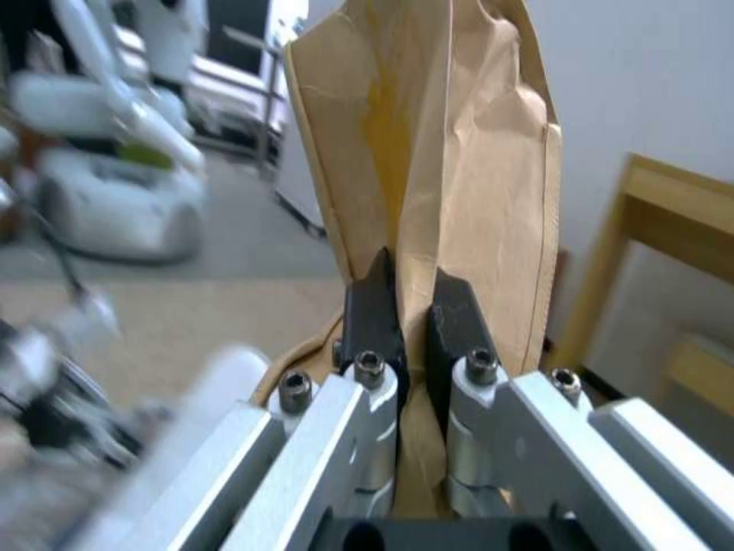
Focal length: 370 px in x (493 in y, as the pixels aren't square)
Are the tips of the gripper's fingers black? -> Yes, the fingertips are black.
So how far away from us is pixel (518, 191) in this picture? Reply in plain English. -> About 0.168 m from the camera.
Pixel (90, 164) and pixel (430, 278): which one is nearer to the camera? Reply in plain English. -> Pixel (430, 278) is closest.
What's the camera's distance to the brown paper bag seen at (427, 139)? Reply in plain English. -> 0.116 m.
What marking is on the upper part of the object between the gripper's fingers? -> A yellow-orange stain or streak
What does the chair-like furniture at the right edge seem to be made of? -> Light-coloured wood
